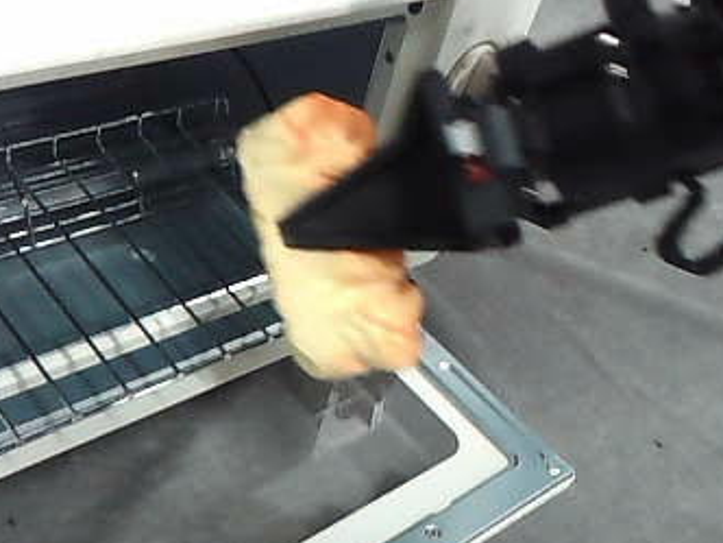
**Question:** Using depth, how far is the surface at 86,397 from the surface at 486,151? In metres, please. Reply in plain English.
**Answer:** Around 0.22 m.

**Question:** Where along the depth axis is the surface at 525,376, counting from the camera? In metres, please. Reply in plain English.
**Answer:** The depth is 0.56 m.

**Question:** Measure the straight-line distance from the surface at 525,376 to the surface at 586,400. In metres, please. Reply in plain English.
**Answer:** That's roughly 0.04 m.

**Question:** Any idea how far the surface at 238,293 is from the surface at 412,310? In metres, please. Reply in plain English.
**Answer:** It comes to 0.15 m.

**Question:** Which is at a greater distance from the camera, the surface at 223,500 or the surface at 412,310? Reply in plain English.
**Answer:** The surface at 223,500 is the farther one.

**Question:** is the surface at 86,397 nearer to camera compared to the surface at 586,400
Write 1 for yes and 0 for no.
**Answer:** 1

**Question:** Check whether the surface at 486,151 lies at a greater depth than the surface at 238,293. Write 1 for yes and 0 for no.
**Answer:** 0

